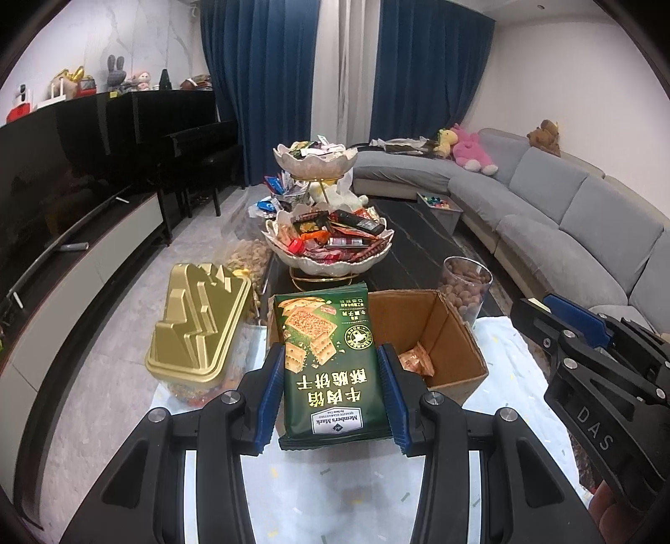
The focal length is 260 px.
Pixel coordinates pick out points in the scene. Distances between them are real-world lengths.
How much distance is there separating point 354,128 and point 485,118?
1520mm

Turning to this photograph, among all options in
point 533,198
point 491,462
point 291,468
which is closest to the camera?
point 491,462

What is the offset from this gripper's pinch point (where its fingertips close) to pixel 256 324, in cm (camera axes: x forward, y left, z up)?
(34.3, 14.4, -4.3)

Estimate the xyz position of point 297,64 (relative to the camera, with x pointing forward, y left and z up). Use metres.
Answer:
(1.721, 0.326, 2.042)

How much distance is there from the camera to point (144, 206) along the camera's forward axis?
116.0 cm

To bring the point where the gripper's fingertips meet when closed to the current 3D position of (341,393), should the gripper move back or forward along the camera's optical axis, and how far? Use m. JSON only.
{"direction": "back", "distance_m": 0.030}

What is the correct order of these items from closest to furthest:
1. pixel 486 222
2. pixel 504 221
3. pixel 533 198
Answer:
pixel 504 221, pixel 486 222, pixel 533 198

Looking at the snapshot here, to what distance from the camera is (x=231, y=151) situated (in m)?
1.936

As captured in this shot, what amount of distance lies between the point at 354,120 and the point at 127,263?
2.288 meters

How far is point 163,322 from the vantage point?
25.7 cm

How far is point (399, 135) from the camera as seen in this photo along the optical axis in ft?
7.408

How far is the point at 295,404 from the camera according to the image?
0.097 m

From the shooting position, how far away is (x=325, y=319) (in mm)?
127

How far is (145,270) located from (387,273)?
1433 millimetres

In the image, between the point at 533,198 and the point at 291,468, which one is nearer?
the point at 291,468

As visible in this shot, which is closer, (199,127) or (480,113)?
(199,127)

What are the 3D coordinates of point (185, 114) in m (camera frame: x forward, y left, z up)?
(1.560, 1.239, 1.442)

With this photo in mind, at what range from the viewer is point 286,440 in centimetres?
8.8

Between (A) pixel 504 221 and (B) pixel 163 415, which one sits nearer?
(B) pixel 163 415

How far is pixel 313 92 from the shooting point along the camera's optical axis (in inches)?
75.28

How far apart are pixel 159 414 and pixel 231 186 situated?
2.793 meters

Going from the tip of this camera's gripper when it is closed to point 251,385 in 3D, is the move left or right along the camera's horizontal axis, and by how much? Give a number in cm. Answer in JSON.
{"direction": "left", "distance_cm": 2.9}

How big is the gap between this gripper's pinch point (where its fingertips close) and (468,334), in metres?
0.224

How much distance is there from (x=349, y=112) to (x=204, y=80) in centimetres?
150.4

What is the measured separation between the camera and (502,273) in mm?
1300

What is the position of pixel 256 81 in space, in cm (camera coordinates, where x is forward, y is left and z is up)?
(180.7, 71.5, 192.4)
